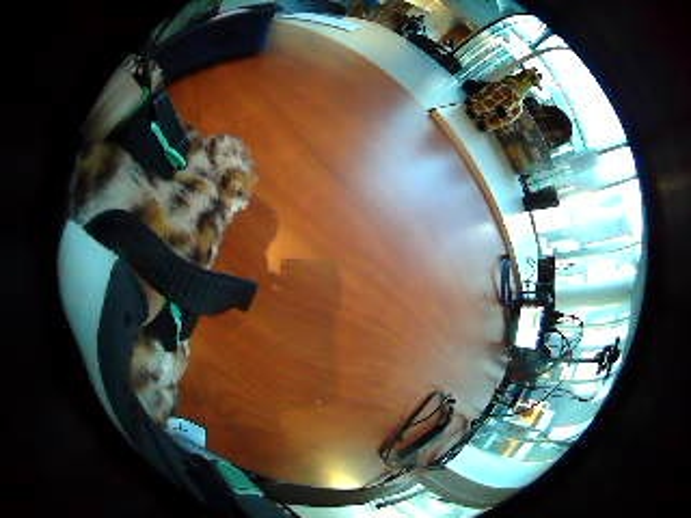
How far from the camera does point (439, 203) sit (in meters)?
0.203

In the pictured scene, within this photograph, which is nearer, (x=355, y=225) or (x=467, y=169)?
(x=355, y=225)

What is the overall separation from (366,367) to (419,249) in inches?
5.51

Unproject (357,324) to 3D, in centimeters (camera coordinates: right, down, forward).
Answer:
(0.6, 6.9, 14.0)

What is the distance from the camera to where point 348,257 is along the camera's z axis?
0.469ft

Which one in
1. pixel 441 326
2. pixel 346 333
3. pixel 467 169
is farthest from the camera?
pixel 467 169

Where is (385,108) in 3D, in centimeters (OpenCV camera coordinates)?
(5.2, -21.0, 19.1)

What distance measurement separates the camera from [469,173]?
265 millimetres

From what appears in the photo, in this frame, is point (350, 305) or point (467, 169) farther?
point (467, 169)

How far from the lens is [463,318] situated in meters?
0.209

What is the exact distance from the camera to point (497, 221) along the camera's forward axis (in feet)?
0.948

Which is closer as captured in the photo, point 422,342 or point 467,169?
point 422,342

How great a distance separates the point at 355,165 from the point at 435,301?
18.3 cm

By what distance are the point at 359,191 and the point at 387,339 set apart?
0.153 m

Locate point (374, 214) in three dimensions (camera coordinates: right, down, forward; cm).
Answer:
(2.4, -3.4, 15.8)

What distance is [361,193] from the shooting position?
0.506ft

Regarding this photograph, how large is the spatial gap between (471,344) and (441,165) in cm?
31.6

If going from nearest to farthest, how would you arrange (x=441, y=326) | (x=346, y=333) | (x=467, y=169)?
(x=346, y=333) → (x=441, y=326) → (x=467, y=169)

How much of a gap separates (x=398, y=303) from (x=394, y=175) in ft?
0.462

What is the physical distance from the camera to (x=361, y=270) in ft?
0.483

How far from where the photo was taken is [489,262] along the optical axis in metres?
0.261

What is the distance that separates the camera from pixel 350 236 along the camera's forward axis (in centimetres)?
14.6

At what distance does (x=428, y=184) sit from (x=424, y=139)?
9.1 centimetres
